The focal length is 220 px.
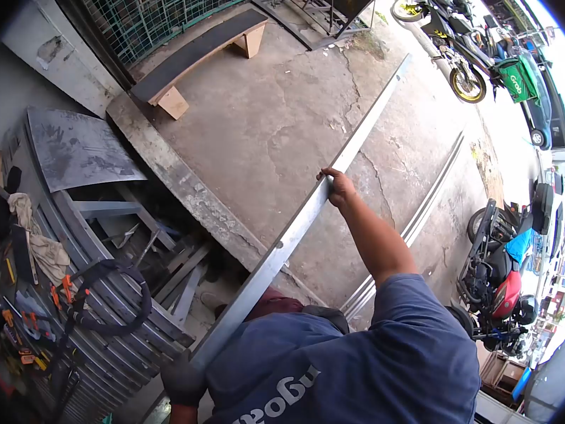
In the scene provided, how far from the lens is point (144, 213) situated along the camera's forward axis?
1.091m

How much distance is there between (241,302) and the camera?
47.8 centimetres

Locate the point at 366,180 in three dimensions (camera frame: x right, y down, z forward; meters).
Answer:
(0.566, -0.214, 1.382)

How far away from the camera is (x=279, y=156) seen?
3.967 feet

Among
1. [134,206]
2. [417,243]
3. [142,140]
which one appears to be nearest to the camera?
[142,140]

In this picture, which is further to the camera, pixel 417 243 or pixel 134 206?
pixel 417 243

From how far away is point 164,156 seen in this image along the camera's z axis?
37.41 inches

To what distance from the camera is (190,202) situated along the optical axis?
99.1cm

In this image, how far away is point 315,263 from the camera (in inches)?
50.21

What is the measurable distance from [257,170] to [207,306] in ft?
3.276

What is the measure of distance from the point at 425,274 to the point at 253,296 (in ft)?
5.801

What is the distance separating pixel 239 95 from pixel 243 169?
0.451m

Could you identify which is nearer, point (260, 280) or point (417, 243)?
point (260, 280)

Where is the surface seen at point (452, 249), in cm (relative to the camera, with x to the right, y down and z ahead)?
(178.8, 38.4, 173.7)

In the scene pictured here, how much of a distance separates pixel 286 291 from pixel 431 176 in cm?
161.6

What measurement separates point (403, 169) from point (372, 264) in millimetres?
1373

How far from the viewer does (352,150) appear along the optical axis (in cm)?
70.6

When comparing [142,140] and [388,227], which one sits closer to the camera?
[388,227]

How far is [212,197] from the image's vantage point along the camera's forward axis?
1039 mm

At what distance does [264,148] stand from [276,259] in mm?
800

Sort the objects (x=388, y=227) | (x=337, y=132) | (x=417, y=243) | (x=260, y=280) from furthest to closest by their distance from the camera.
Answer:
(x=417, y=243), (x=337, y=132), (x=260, y=280), (x=388, y=227)

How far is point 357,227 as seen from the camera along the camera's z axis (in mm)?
518

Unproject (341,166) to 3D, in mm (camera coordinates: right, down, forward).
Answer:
(187, -147, 665)
